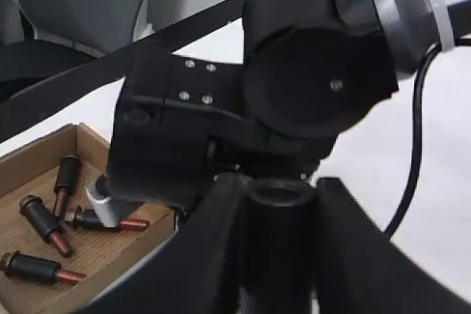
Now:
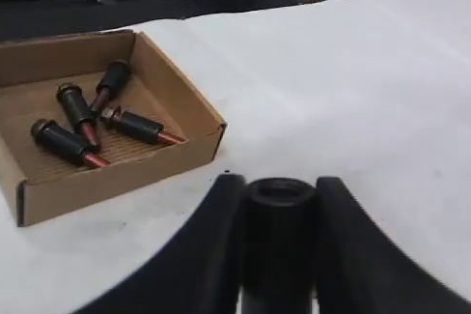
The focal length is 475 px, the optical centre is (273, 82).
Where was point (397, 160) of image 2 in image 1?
[337, 173]
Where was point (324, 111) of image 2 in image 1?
hidden
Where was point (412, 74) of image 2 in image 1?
hidden
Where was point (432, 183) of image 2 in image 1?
[370, 186]
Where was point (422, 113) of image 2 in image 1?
hidden
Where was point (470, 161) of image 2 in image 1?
[401, 152]
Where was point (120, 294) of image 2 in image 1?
on the gripper
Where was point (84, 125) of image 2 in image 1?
[52, 234]
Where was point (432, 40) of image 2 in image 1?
hidden
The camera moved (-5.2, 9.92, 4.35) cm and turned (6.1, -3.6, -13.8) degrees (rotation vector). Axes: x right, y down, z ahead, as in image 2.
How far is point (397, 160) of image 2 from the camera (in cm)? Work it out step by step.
Same point in image 1: (337, 173)
Lens distortion: small
With the camera's turn undone = (337, 173) rotated by (-6.1, 3.6, 13.8) degrees = (339, 244)
Disparity in y = 244 - 160 = 84 px
Pixels from centre = 244 - 82 = 162 px
Depth = (focal length * move down - pixels from centre * move ahead) / disparity = (475 * 9.92 - 162 * 4.35) / 84 = (4712 - 704.7) / 84 = 4007.3 / 84 = 47.7 cm
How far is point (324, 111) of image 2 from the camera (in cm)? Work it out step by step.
Same point in image 1: hidden, so can't triangulate
Depth ≈ 51.6 cm
